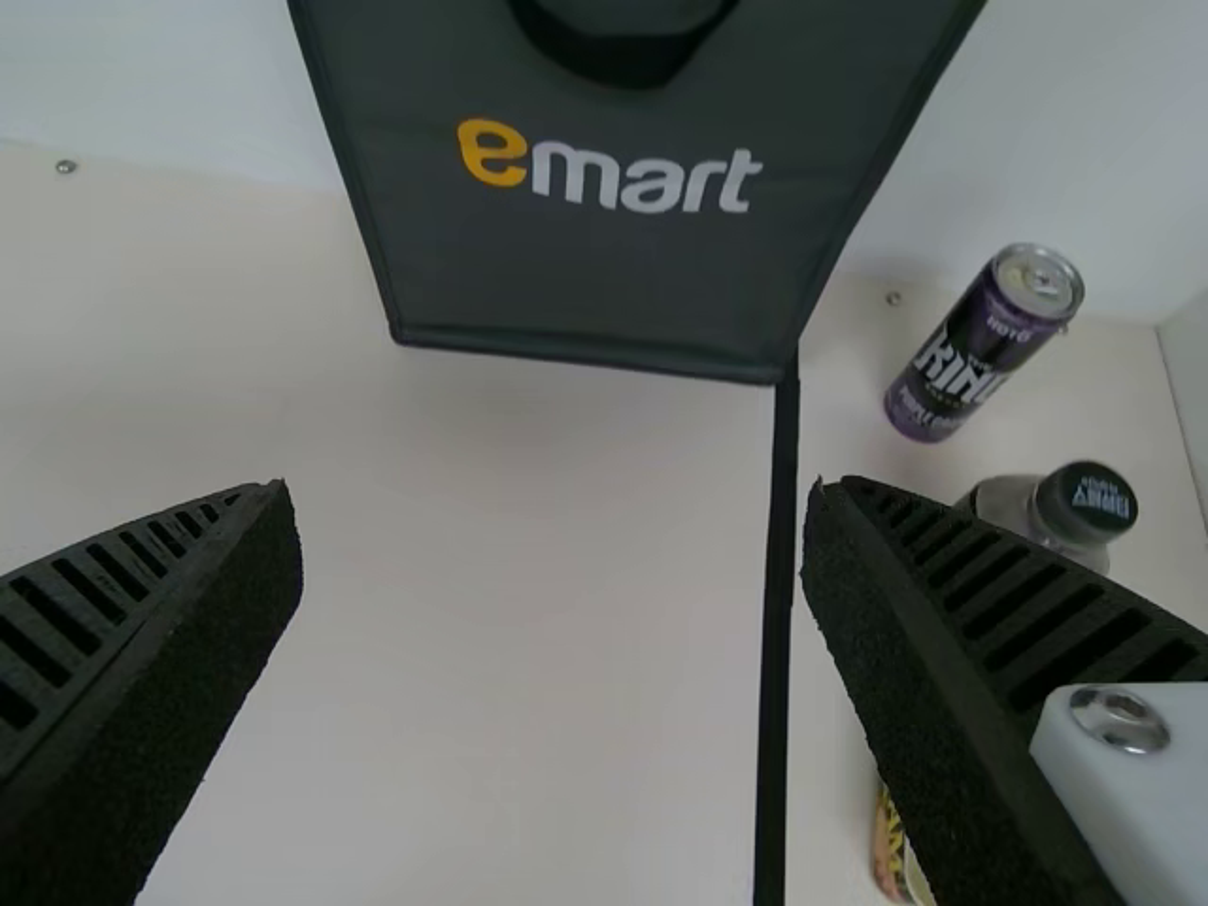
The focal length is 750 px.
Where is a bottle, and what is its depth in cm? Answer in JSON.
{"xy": [1080, 508], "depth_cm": 34.3}
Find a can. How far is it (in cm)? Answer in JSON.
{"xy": [1025, 293], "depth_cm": 42.1}
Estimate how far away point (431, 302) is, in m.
0.505
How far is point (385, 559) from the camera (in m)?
0.474
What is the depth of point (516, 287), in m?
0.476
